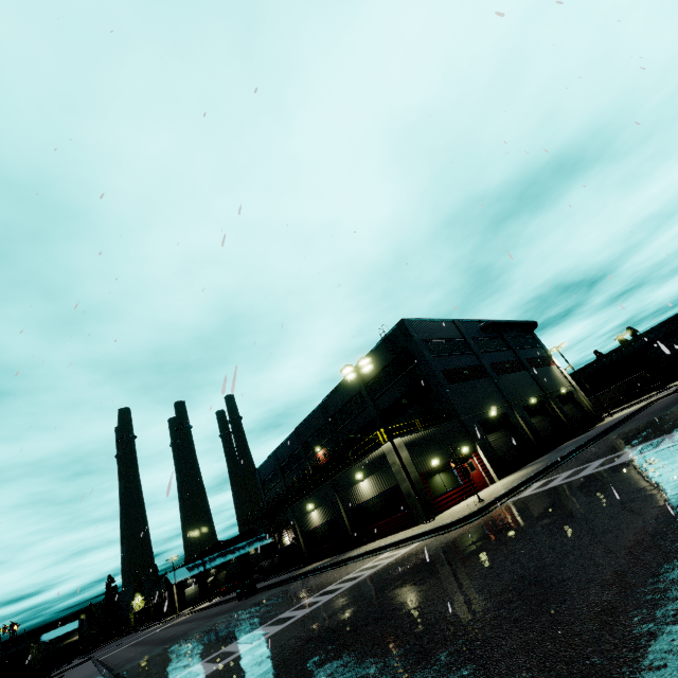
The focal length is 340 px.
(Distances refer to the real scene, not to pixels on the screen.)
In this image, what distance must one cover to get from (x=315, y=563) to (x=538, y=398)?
1060 inches

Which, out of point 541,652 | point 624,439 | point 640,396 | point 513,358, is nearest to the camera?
point 541,652

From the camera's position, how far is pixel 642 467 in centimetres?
959

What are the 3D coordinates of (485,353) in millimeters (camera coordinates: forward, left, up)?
(35375, -15311, -1492)

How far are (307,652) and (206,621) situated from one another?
25584 mm

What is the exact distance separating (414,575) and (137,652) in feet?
103

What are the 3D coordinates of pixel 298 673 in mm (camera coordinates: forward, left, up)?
(6238, 751, -6151)

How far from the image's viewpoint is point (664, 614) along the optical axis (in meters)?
3.27

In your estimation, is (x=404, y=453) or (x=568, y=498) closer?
(x=568, y=498)

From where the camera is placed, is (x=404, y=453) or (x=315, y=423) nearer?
(x=404, y=453)

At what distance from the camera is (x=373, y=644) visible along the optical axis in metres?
5.92

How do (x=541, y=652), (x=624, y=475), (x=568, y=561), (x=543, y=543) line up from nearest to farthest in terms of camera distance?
(x=541, y=652), (x=568, y=561), (x=543, y=543), (x=624, y=475)

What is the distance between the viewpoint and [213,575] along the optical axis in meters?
79.8

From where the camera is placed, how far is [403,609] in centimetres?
704

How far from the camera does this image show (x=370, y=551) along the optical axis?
18453 mm

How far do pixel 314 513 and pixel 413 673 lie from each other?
2708 cm

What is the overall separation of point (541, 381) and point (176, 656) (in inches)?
1508

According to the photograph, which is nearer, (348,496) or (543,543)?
(543,543)

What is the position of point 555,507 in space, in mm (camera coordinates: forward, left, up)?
(9656, -6171, -4813)

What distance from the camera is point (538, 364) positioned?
40.2 meters

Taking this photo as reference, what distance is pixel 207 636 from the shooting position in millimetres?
17125

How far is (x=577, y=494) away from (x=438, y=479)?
1273 cm

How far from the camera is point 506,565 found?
679 centimetres
